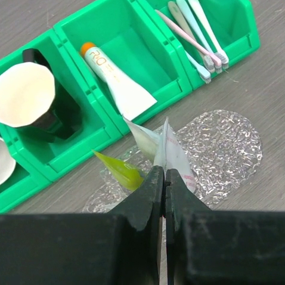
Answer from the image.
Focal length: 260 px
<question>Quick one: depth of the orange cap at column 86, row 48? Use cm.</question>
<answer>About 42.1 cm</answer>
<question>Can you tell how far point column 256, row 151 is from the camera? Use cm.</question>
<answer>About 35.3 cm</answer>
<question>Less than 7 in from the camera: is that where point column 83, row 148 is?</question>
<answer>No</answer>
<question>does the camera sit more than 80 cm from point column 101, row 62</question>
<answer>No</answer>
